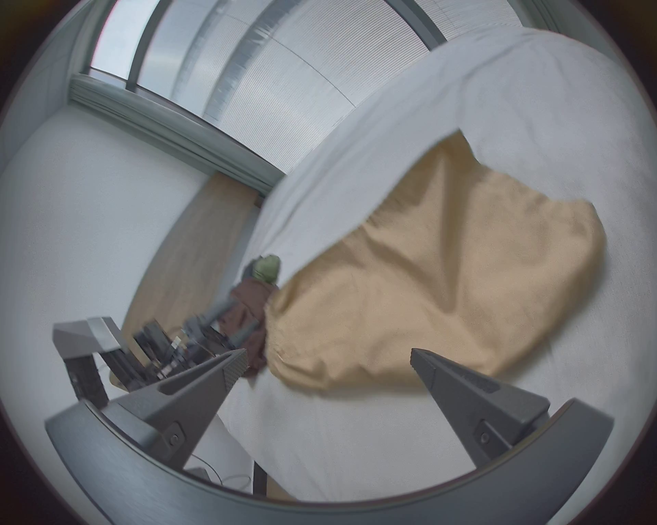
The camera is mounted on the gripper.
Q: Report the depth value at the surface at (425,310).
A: 179 millimetres
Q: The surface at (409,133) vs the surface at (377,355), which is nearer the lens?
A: The surface at (377,355)
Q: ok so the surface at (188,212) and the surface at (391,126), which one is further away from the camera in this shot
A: The surface at (188,212)
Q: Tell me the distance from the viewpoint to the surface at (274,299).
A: 356 millimetres
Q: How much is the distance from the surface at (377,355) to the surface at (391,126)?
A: 530 millimetres
